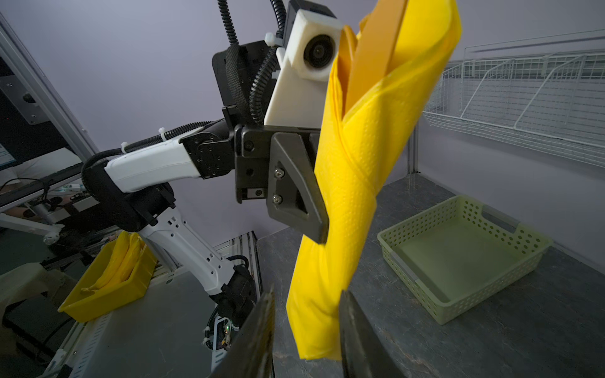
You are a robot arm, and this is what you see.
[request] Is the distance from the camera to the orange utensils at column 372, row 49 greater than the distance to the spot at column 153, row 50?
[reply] no
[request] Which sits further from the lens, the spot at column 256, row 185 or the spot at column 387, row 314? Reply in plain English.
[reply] Ranking the spot at column 387, row 314 and the spot at column 256, row 185 by depth, the farther comes out as the spot at column 387, row 314.
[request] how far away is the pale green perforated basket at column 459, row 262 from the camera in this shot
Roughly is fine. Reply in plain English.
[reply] The picture puts the pale green perforated basket at column 459, row 262 at a depth of 21 in.
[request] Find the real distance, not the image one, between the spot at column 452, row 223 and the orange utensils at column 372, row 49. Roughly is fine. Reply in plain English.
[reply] The straight-line distance between the spot at column 452, row 223 and the orange utensils at column 372, row 49 is 28 in.
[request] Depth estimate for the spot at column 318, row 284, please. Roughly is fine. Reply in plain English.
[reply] The picture puts the spot at column 318, row 284 at a depth of 5 in.
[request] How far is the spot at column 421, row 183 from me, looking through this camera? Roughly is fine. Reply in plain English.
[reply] The spot at column 421, row 183 is at a depth of 33 in.
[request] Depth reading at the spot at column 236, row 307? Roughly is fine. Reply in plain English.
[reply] The camera depth at the spot at column 236, row 307 is 19 in.
